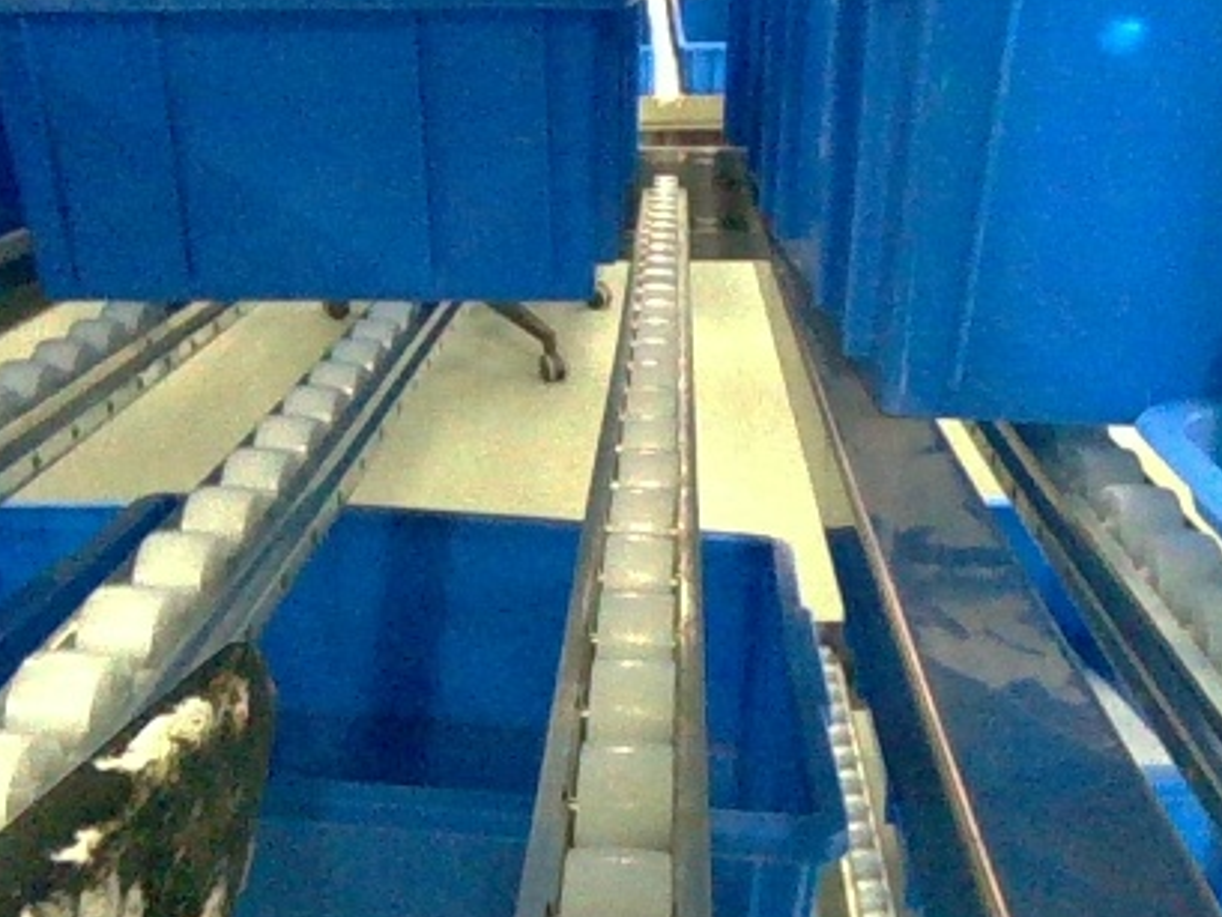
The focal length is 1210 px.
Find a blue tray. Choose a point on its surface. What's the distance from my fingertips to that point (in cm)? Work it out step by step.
Where the fingertips would meet: at (783, 681), depth ~ 10.0 cm
Blue tray: at (425, 135), depth ~ 62.9 cm
Ahead = object depth - fingertip depth = 62.9 - 10.0 = 52.9 cm
Right of the fingertips ~ -14.0 cm
Down from the fingertips ~ -16.5 cm
Distance = sqrt(ahead**2 + right**2 + down**2) = sqrt(52.9**2 + (-14.0)**2 + (-16.5)**2) = 57.2 cm
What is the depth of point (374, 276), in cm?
65.8
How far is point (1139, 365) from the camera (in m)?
0.410
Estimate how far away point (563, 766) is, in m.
0.290
